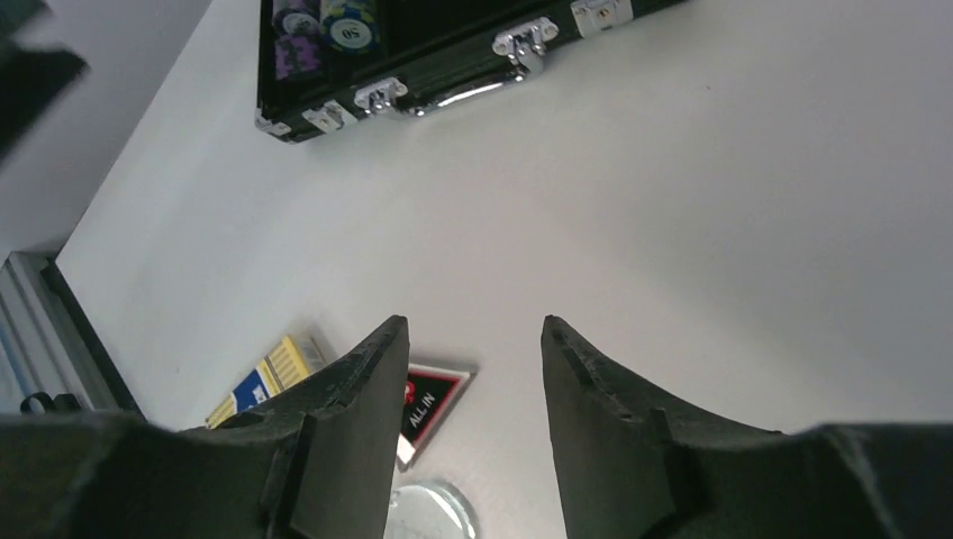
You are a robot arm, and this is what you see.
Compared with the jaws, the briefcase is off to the left.
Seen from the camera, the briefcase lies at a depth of 315 mm.
